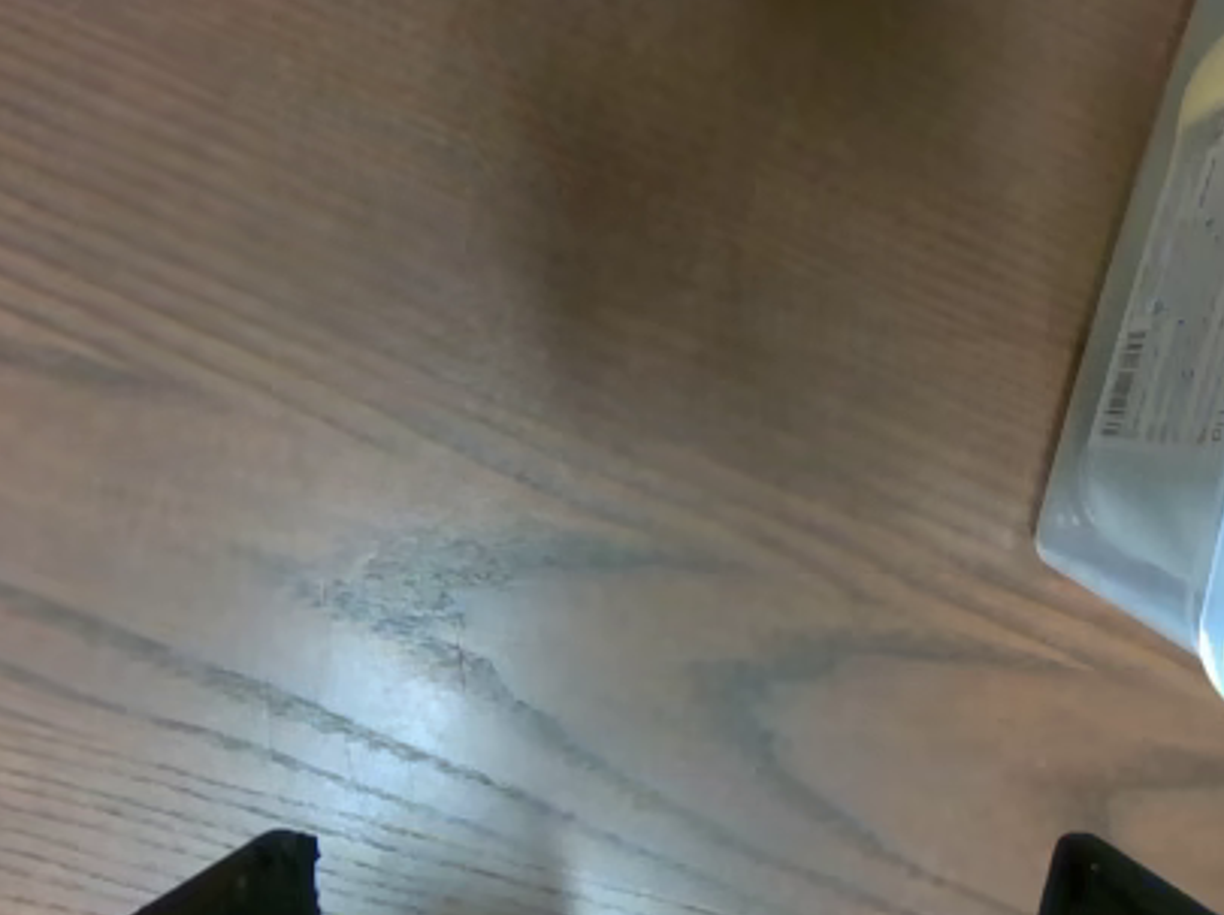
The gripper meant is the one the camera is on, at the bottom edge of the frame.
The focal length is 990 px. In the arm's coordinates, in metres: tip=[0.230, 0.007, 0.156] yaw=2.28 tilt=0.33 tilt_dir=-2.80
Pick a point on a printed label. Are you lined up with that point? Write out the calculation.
Printed label: at (1219, 252)
Where the gripper would land: (586, 570)
Gap right in the picture: about 0.127 m
Gap up in the picture: about 0.077 m
Picture right, in the arm's axes = (cos(yaw), sin(yaw)) = (cos(2.28), sin(2.28)) = (-0.651, 0.759)
Picture up, in the arm's axes = (-sin(yaw), cos(yaw)) = (-0.759, -0.651)
Move = gap right * picture right + gap up * picture up = 0.127 * (-0.651, 0.759) + 0.077 * (-0.759, -0.651) = (-0.141, 0.046) m
Goal = tip + move = (0.230, 0.007) + (-0.141, 0.046) = (0.089, 0.053) m
Length of the move = sqrt((-0.141)^2 + 0.046^2) = 0.148 m
Lined up (within 0.02 m)? 0.148 >= 0.02, so no
